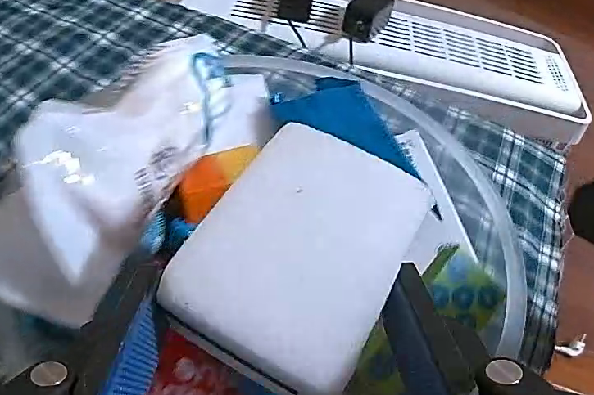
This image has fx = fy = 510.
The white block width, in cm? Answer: Close to 4.3cm.
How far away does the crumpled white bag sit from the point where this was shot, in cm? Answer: I'd say 13.9cm.
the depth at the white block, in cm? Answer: Depth: 10.6cm.
